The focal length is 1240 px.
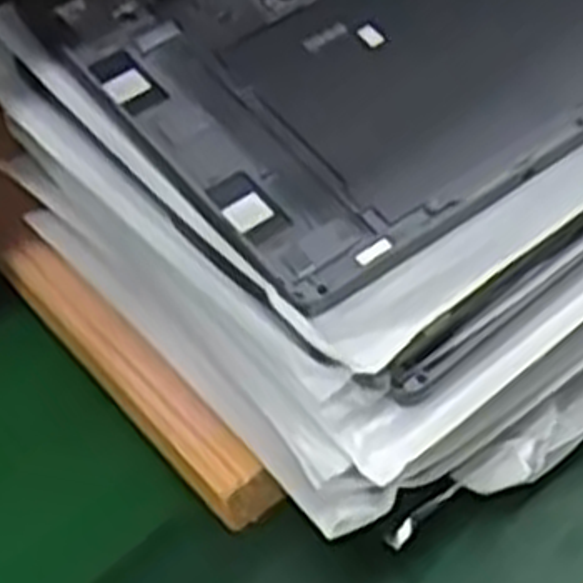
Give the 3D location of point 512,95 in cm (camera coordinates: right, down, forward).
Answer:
(7.3, -6.4, 40.4)

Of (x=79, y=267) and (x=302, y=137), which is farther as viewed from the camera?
(x=79, y=267)

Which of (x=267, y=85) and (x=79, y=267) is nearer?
(x=267, y=85)

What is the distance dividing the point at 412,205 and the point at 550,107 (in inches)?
2.46

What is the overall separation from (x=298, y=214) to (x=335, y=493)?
0.087 metres

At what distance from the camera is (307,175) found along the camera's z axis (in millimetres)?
387

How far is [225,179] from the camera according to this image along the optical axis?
1.284 ft

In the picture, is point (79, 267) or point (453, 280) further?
point (79, 267)

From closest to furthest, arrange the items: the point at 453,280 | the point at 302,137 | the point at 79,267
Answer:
the point at 453,280, the point at 302,137, the point at 79,267

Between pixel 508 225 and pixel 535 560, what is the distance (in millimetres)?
120

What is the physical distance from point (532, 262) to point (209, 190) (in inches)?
4.04

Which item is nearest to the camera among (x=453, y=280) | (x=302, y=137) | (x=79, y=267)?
(x=453, y=280)

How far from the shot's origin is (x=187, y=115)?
40.5cm

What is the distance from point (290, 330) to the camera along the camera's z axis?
1.162ft

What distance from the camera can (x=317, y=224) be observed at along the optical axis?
1.237 ft

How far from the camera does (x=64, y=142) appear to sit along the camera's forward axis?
0.411 m

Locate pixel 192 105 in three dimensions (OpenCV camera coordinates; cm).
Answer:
(-3.2, -6.0, 40.6)

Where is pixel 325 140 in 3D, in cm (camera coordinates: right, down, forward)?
(1.1, -4.8, 39.4)

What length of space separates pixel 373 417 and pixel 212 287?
0.205 ft

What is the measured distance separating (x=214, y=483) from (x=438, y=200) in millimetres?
122

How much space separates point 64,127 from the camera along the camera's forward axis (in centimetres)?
41.1

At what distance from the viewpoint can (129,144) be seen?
0.393 m

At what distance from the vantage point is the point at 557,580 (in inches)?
16.26
